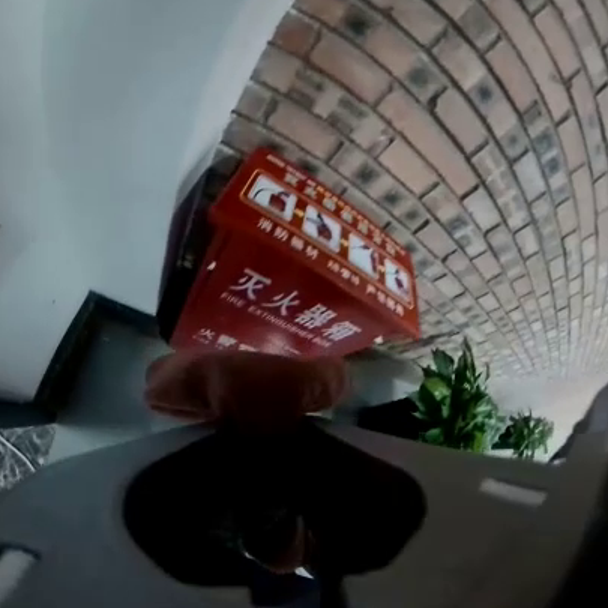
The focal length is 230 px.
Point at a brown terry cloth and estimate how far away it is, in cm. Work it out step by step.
Location: (239, 386)
Edges: (244, 422), (248, 353)
Size in the image = sqrt((248 - 244)**2 + (422 - 353)**2) = 69 px
True size ~ 2.9 cm
Distance from the camera = focal length * true size / size in the image = 230 * 2.9 / 69 = 9.7 cm
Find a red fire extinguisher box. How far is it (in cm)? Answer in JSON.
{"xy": [299, 275], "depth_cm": 29.0}
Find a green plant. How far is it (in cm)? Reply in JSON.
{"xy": [463, 419], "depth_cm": 55.4}
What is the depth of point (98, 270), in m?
0.436
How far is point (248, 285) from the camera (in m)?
0.337
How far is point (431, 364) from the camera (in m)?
1.017
